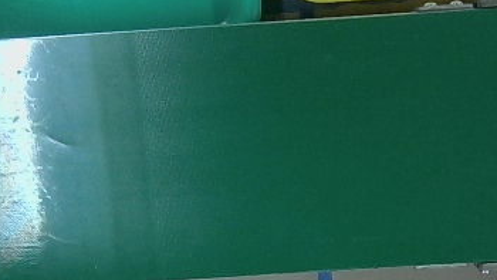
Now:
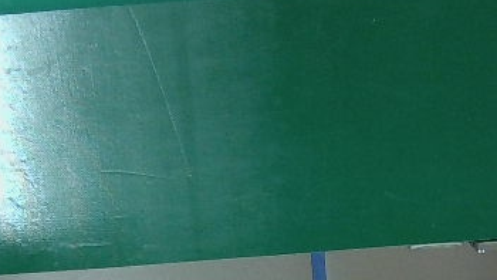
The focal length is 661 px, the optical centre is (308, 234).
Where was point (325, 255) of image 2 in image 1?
[333, 274]
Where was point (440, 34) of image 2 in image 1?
[447, 61]
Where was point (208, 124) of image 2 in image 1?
[221, 145]
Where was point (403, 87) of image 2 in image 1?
[411, 111]
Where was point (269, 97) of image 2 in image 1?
[280, 119]
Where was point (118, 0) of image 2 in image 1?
[136, 24]
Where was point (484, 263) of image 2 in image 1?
out of view
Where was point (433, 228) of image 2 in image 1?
[439, 248]
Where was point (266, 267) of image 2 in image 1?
out of view
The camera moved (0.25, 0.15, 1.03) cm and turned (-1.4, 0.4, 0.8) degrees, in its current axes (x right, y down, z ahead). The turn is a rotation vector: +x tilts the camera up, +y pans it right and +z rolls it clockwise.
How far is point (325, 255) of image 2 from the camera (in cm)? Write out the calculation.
Same point in image 1: (333, 274)
Lens distortion: small
With the camera's turn undone = (333, 274) rotated by (1.4, -0.4, -0.8) degrees = (329, 257)
Disparity in x = 329 - 325 = 4 px, too small to triangulate
Depth by eye: about 47.3 cm
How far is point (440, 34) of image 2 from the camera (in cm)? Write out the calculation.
Same point in image 1: (447, 61)
Lens distortion: small
With the camera's turn undone = (447, 61) rotated by (1.4, -0.4, -0.8) degrees = (441, 42)
Disparity in y = 42 - 34 = 8 px, too small to triangulate
Depth by eye: about 36.9 cm
